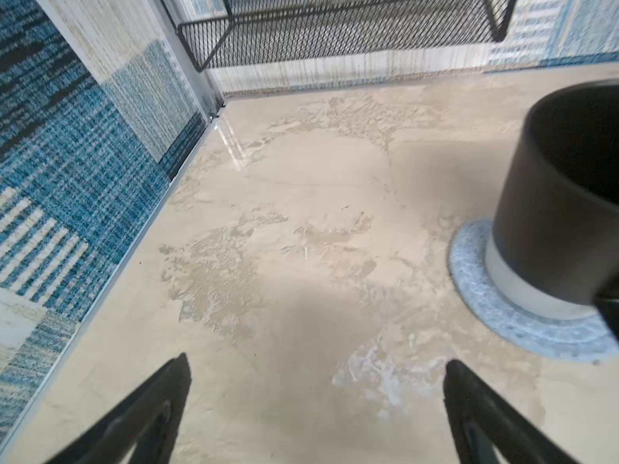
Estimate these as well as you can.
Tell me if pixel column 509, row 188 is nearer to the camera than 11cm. no
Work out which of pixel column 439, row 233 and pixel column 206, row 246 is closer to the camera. The nearer to the camera, of pixel column 439, row 233 and pixel column 206, row 246, is pixel column 439, row 233.
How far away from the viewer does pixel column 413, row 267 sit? In camera coordinates, pixel column 413, row 267 has a depth of 20.9cm.
